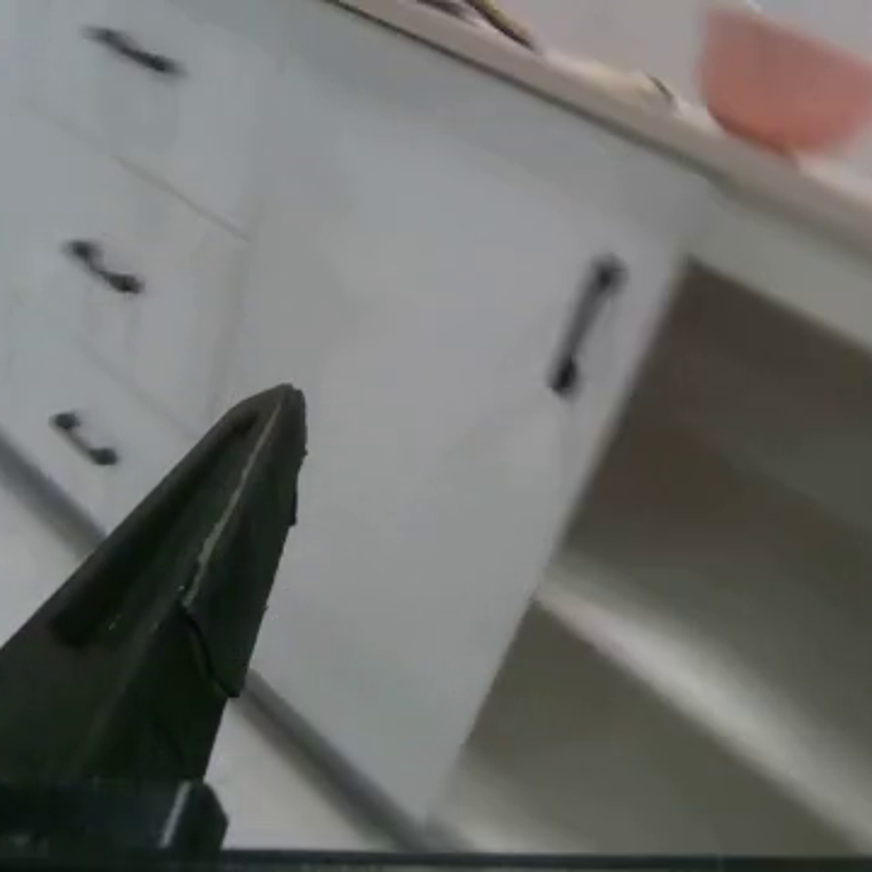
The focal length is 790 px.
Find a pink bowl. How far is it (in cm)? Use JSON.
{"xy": [798, 93], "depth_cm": 51.2}
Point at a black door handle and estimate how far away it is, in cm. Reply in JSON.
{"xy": [124, 282], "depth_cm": 82.2}
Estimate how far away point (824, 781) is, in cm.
59.2
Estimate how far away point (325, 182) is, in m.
0.649
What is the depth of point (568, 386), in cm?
56.5
